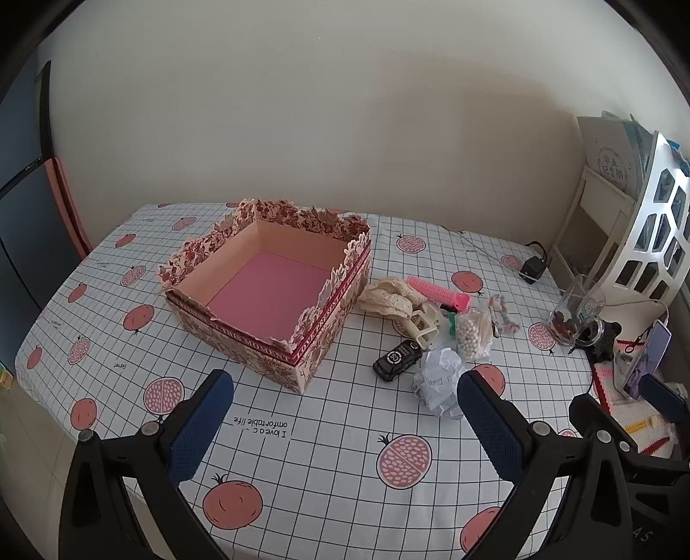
closer to camera (pixel (406, 105) vs pixel (155, 320)): pixel (155, 320)
depth reading for the fruit-print tablecloth at (345, 448): 10.2 inches
the open floral box at (302, 358) distance from lens: 10.1 inches
camera range gap pixel (457, 280) over pixel (214, 409): 14.9 inches
